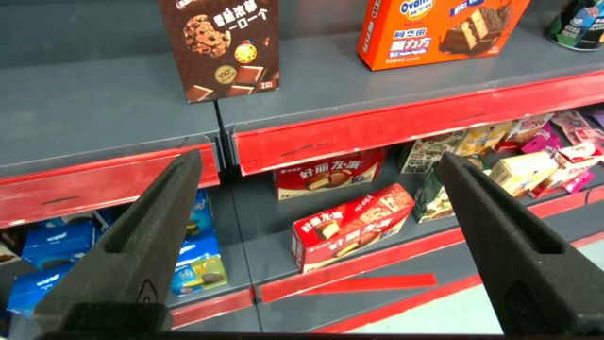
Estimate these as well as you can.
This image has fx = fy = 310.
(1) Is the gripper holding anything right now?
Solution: No, nothing
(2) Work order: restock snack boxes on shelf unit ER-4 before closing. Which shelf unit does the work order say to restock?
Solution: The work order says to restock shelf unit ER-4.
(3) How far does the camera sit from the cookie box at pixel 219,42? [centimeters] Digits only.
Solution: 23.7
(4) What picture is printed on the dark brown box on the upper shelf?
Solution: A cookie and chocolate pieces
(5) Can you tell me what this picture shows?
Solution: A robot gripper with two dark fingers is open in front of grey store shelves with red edging, stocked with colourful boxed snacks.
